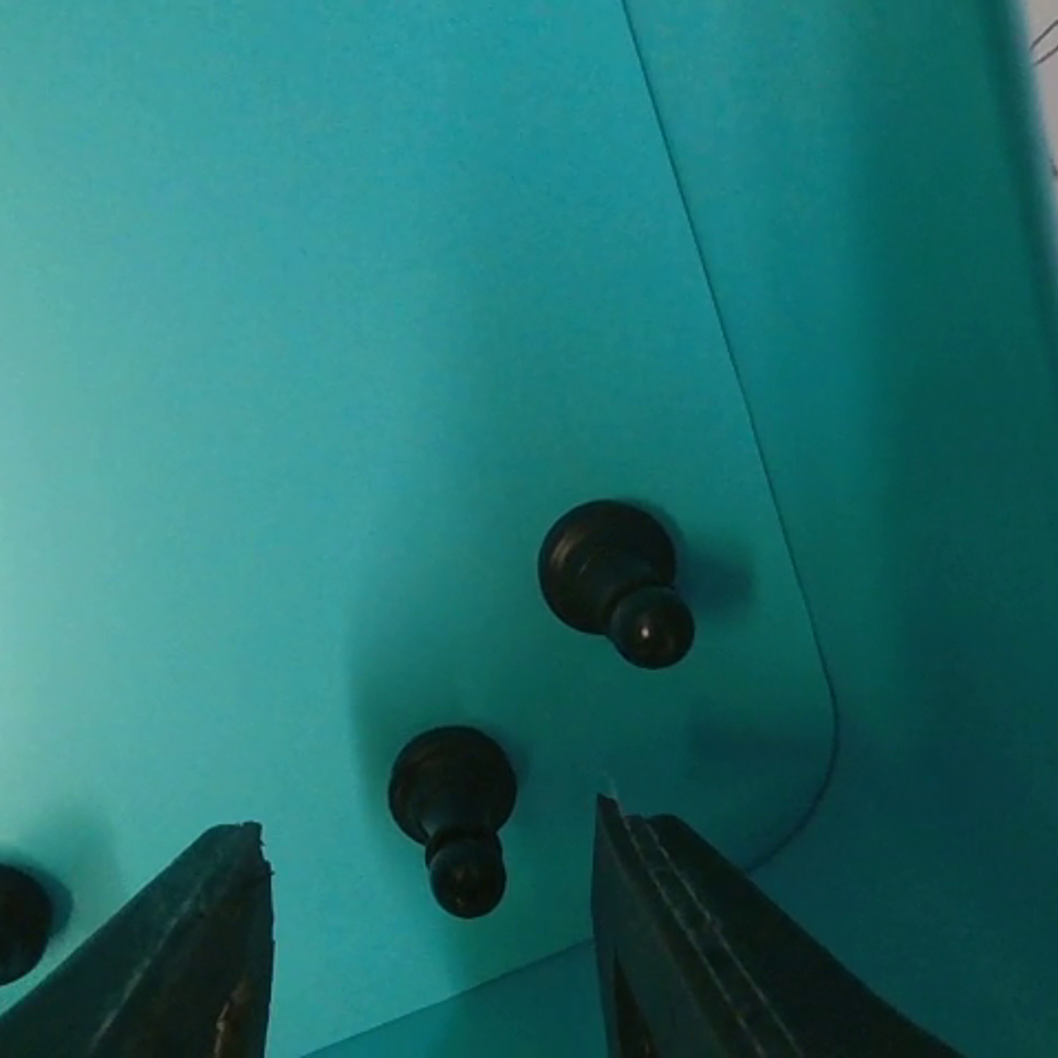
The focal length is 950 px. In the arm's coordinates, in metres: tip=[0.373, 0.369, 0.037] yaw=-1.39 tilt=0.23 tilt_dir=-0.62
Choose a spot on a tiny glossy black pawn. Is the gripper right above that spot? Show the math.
Tiny glossy black pawn: at (607, 549)
Going straight down, the gripper lands at: (429, 780)
Gap right in the picture: about 0.021 m
Gap up in the picture: about 0.027 m
Picture right, in the arm's axes = (cos(yaw), sin(yaw)) = (cos(-1.39), sin(-1.39)) = (0.180, -0.984)
Picture up, in the arm's axes = (-sin(yaw), cos(yaw)) = (0.984, 0.180)
Move = gap right * picture right + gap up * picture up = 0.021 * (0.180, -0.984) + 0.027 * (0.984, 0.180) = (0.030, -0.016) m
Target = tip + move = (0.373, 0.369) + (0.030, -0.016) = (0.403, 0.353) m
Distance to move = sqrt(0.030^2 + (-0.016)^2) = 0.034 m
Lined up (within 0.02 m)? 0.034 >= 0.02, so no
